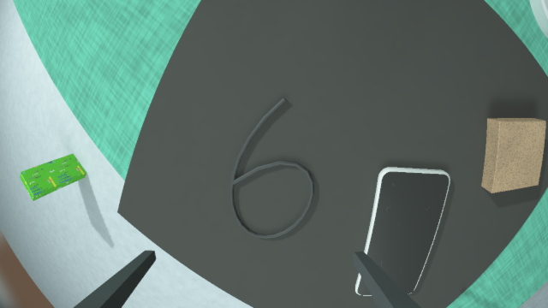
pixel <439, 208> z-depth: 199 mm
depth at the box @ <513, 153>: 158 mm
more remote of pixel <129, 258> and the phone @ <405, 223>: Pixel <129, 258>
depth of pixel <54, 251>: 1597 mm
